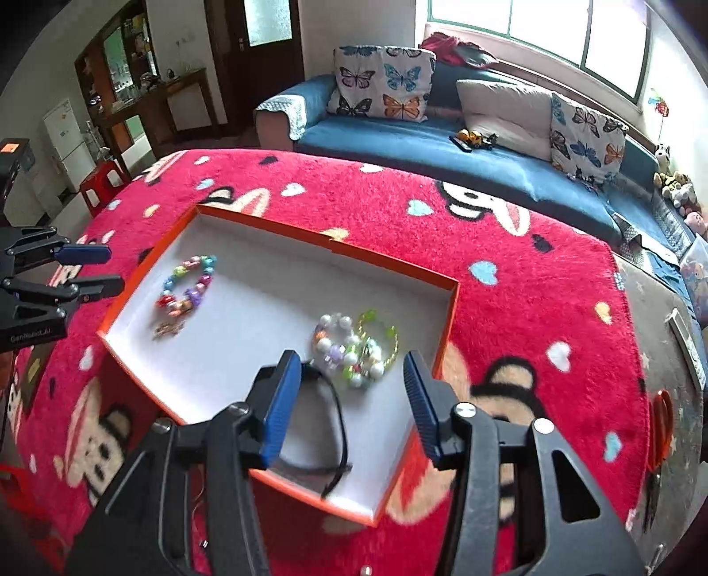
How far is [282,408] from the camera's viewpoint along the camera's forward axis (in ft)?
0.28

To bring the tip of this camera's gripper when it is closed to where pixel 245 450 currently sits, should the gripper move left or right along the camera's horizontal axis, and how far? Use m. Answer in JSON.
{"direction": "left", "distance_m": 0.032}

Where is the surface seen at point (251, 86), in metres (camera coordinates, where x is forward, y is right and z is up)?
(1.732, -0.891, 1.751)

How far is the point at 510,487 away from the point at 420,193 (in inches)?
12.91

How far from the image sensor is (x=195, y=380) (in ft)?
0.63

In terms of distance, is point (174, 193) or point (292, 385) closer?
point (292, 385)

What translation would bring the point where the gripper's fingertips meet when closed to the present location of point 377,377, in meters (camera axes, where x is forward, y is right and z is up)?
(0.065, 0.016, -0.029)

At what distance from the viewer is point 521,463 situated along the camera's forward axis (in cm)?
6.1

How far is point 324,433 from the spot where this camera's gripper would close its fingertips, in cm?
8.2

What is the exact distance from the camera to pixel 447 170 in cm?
98.6

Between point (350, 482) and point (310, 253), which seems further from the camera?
point (310, 253)

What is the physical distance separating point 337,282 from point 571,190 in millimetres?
1361

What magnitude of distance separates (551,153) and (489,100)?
1.502 feet

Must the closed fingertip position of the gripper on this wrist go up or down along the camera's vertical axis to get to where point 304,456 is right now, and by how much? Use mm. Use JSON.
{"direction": "down", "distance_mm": 81}

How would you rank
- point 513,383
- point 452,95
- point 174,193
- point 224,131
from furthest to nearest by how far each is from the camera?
point 224,131 → point 452,95 → point 174,193 → point 513,383

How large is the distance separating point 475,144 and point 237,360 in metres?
1.36

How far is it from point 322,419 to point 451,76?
1.71m

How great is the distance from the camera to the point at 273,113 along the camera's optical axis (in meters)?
1.00

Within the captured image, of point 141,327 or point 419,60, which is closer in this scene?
point 141,327

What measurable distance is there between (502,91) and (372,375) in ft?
5.33

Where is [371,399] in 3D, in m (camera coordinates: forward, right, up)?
(0.186, 0.012, -0.080)

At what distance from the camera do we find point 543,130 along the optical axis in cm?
106.1

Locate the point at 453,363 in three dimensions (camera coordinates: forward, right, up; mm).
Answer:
(202, 79, -59)

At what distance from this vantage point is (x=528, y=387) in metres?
0.18

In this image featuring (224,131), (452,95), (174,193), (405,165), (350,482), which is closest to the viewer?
(350,482)

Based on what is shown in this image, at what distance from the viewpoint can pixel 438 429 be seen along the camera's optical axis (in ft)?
0.23

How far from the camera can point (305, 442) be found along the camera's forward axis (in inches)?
6.66
